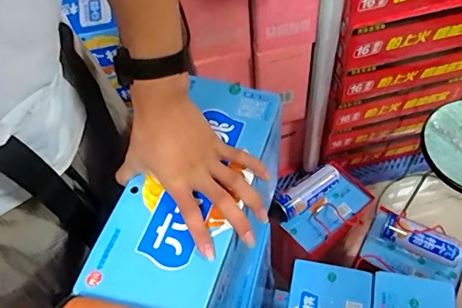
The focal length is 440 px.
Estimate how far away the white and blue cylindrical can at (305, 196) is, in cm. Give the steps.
Endpoints: (271, 215), (339, 172)
Real span ~ 19.4 cm
Apparent span = sqrt((339 - 271)**2 + (215 - 172)**2) = 80 px
Distance from the camera = focal length * real span / apparent span = 440 * 19.4 / 80 = 106.7 cm
